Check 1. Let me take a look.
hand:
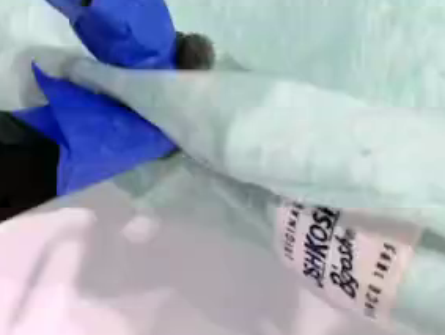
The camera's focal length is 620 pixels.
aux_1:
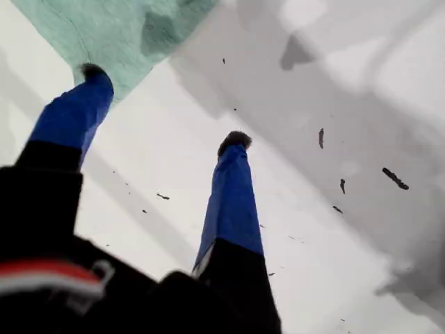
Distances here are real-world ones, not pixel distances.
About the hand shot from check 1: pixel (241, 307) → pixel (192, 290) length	1 cm
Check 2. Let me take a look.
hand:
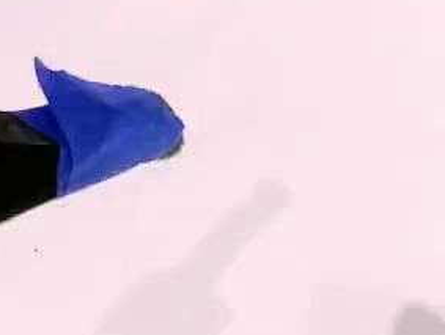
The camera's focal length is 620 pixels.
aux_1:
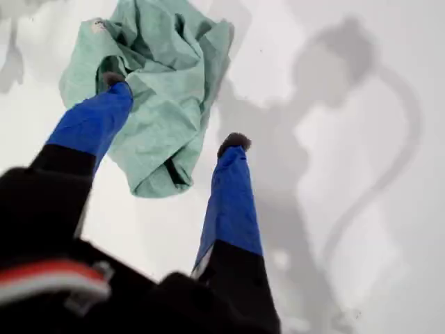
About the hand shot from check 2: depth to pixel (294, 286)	19 cm
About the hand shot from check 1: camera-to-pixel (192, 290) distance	12 cm
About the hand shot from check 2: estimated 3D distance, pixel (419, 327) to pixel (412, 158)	6 cm
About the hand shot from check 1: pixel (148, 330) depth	12 cm
